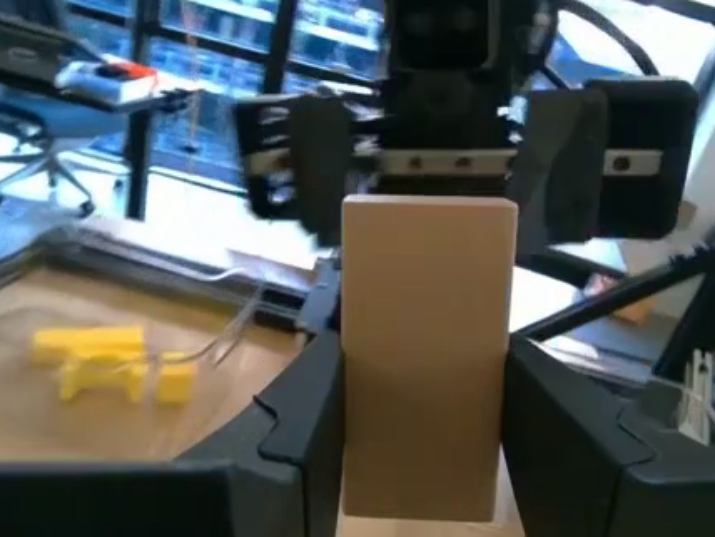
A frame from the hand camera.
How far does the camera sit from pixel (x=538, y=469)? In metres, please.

0.080 m

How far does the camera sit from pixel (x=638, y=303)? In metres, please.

0.604 m

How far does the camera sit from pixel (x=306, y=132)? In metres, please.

0.239 m

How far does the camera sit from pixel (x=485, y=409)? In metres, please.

0.096 m

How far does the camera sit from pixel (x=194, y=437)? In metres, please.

0.454 m

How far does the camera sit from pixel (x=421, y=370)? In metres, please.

0.096 m

